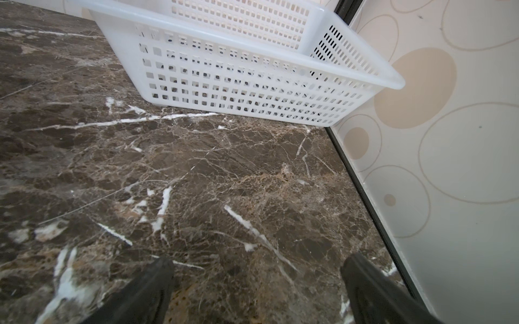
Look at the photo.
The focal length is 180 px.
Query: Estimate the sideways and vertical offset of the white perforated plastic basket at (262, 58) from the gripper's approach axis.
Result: right: 0.2cm; up: 9.2cm
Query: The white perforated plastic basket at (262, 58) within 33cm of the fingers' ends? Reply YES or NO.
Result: YES
